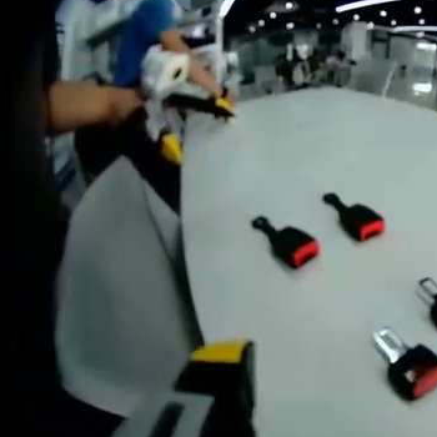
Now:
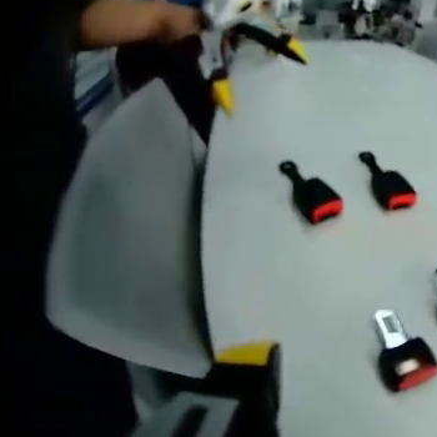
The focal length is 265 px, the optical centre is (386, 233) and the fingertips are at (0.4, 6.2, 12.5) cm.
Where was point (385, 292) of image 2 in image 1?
[376, 312]
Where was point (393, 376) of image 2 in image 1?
[406, 385]
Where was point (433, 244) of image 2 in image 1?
[411, 259]
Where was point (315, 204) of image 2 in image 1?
[293, 250]
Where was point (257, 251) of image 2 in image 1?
[249, 303]
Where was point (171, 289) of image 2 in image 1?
[174, 350]
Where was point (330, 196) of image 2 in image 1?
[305, 240]
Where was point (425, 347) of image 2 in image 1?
[428, 352]
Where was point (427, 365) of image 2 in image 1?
[435, 368]
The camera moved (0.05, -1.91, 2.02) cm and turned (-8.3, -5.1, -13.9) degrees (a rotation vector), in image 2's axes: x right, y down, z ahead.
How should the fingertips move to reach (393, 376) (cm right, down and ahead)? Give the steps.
Same point in image 1: (406, 385)
Lens distortion: too large to triangulate
Depth ~ 22.5 cm
Right of the camera ~ 0.7 cm
Down from the camera ~ 13.6 cm
From the fingertips = (right, down, depth) - fingertips = (0.7, 13.6, 22.5) - (0.4, 6.2, 12.5) = (0.3, 7.4, 10.0) cm
Between the fingers? no
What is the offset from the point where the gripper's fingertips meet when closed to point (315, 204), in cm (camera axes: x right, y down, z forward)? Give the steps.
Same point in image 1: (293, 250)
Lens distortion: too large to triangulate
Depth ~ 33.3 cm
Right of the camera ~ -9.2 cm
Down from the camera ~ -3.8 cm
From the fingertips = (right, down, depth) - fingertips = (-9.2, -3.8, 33.3) - (0.4, 6.2, 12.5) = (-9.6, -10.0, 20.8) cm
Between the fingers? no
